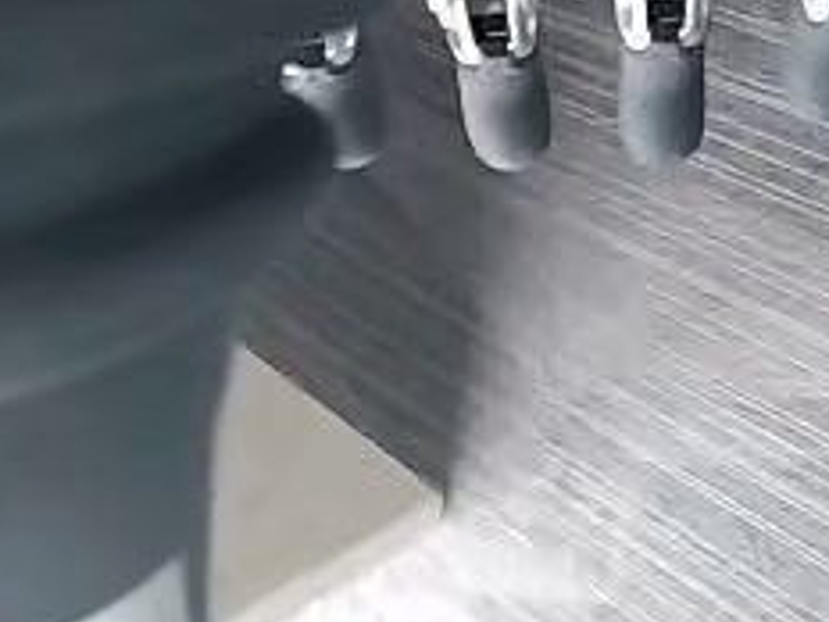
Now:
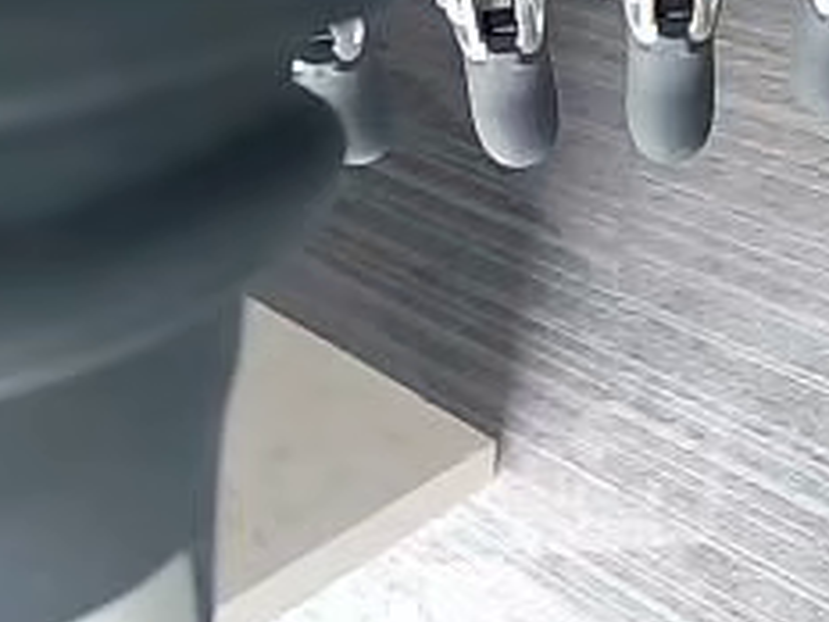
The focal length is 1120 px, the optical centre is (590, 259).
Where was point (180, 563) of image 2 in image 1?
on the gripper
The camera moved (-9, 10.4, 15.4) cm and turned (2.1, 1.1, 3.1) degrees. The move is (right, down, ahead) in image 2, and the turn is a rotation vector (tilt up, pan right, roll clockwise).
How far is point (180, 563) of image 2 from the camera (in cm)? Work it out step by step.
Match in image 1: it moves with the camera, so can't triangulate
Depth ≈ 6.7 cm
